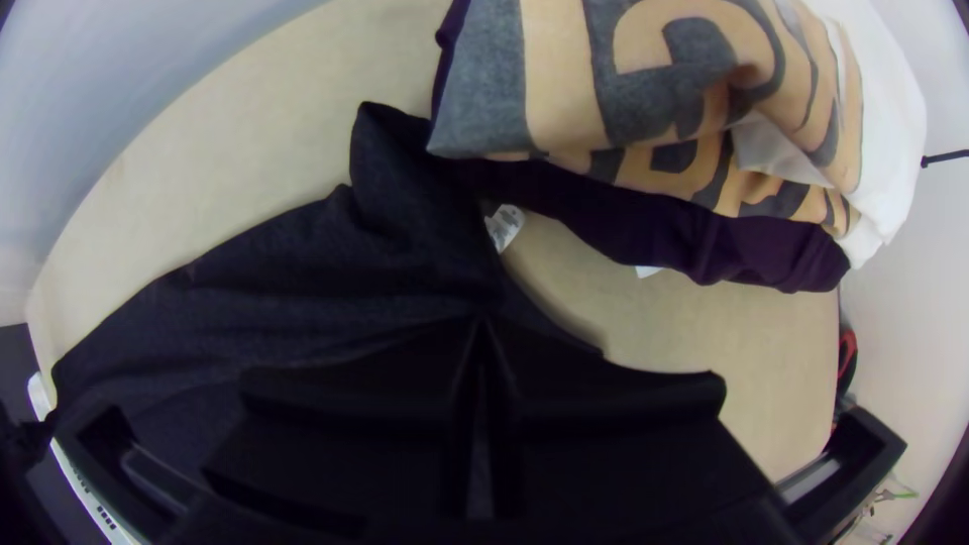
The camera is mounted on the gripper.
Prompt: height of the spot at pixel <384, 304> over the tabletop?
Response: 2.0 cm

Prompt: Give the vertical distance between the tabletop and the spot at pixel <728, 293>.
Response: 0.0 cm

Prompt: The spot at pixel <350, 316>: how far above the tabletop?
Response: 2.1 cm

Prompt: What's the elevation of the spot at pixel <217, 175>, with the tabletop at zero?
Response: 0.0 cm

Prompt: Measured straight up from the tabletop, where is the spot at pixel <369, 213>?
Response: 2.6 cm

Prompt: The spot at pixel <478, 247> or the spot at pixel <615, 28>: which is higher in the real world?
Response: the spot at pixel <615, 28>

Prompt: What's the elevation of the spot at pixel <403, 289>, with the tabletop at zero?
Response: 1.9 cm

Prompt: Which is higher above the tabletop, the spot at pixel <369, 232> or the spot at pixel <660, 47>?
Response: the spot at pixel <660, 47>

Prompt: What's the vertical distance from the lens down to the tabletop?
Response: 19.7 cm

